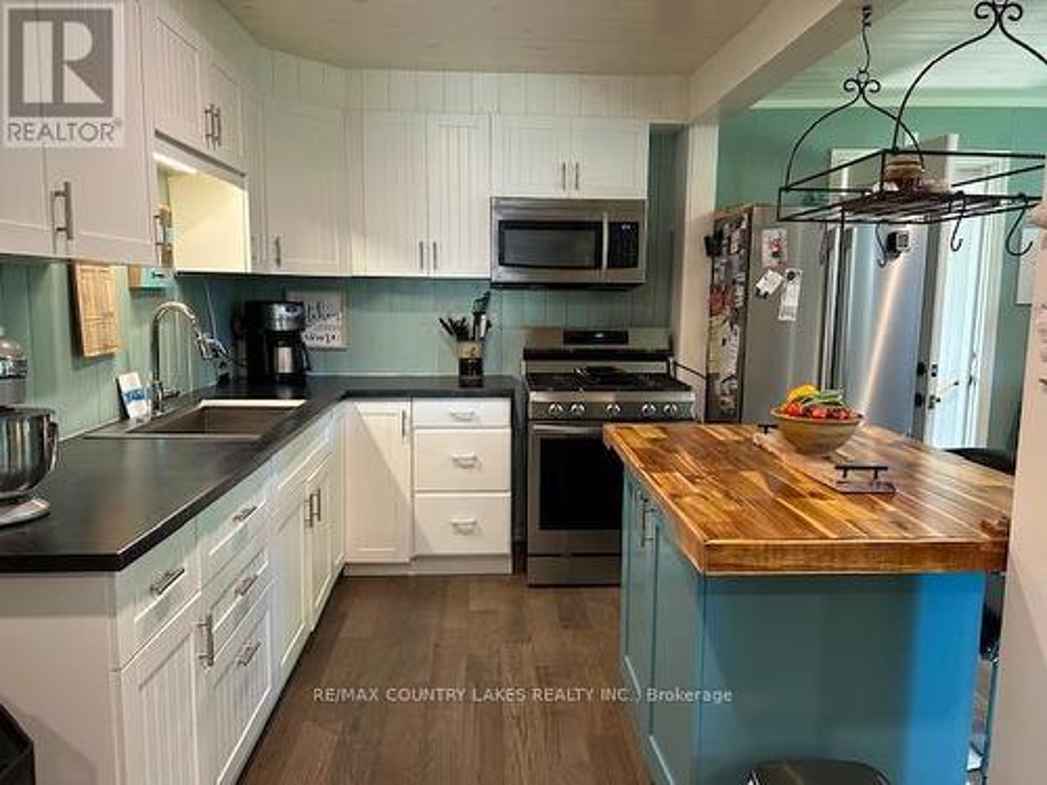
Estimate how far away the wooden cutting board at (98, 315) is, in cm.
228.9
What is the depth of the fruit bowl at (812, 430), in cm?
197.3
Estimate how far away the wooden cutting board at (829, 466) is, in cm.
186.8
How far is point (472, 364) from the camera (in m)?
3.863
